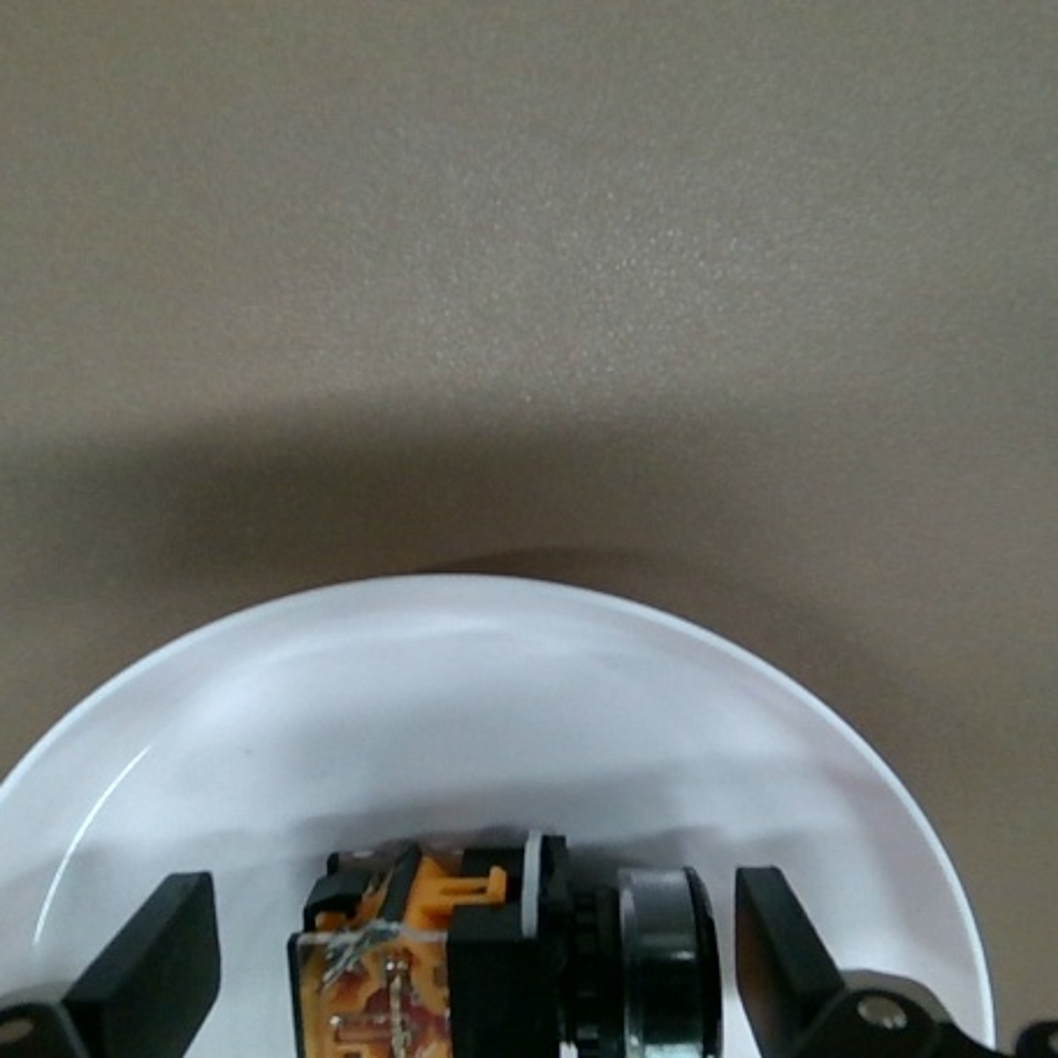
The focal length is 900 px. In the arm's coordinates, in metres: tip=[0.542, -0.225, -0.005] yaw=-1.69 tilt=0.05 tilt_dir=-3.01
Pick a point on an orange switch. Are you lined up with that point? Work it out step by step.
Orange switch: pixel (483, 975)
Going straight down, the gripper lands at: (475, 887)
Offset right in the picture ≈ 0.002 m
Offset up in the picture ≈ 0.001 m
Picture right, in the arm's axes = (cos(yaw), sin(yaw)) = (cos(-1.69), sin(-1.69)) = (-0.119, -0.993)
Picture up, in the arm's axes = (-sin(yaw), cos(yaw)) = (0.993, -0.119)
Move = offset right * picture right + offset up * picture up = 0.002 * (-0.119, -0.993) + 0.001 * (0.993, -0.119) = (0.001, -0.002) m
New position = tip + move = (0.542, -0.225) + (0.001, -0.002) = (0.543, -0.227) m
Distance to move = sqrt(0.001^2 + (-0.002)^2) = 0.002 m
Lined up (within 0.02 m)? 0.002 < 0.02, so yes
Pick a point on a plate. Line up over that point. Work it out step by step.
Plate: pixel (483, 697)
Going straight down, the gripper lands at: (475, 887)
Offset right in the picture ≈ 0.003 m
Offset up in the picture ≈ 0.038 m
Picture right, in the arm's axes = (cos(yaw), sin(yaw)) = (cos(-1.69), sin(-1.69)) = (-0.119, -0.993)
Picture up, in the arm's axes = (-sin(yaw), cos(yaw)) = (0.993, -0.119)
Move = offset right * picture right + offset up * picture up = 0.003 * (-0.119, -0.993) + 0.038 * (0.993, -0.119) = (0.037, -0.008) m
New position = tip + move = (0.542, -0.225) + (0.037, -0.008) = (0.579, -0.233) m
Distance to move = sqrt(0.037^2 + (-0.008)^2) = 0.038 m
Already lined up (within 0.02 m)? 0.038 >= 0.02, so no
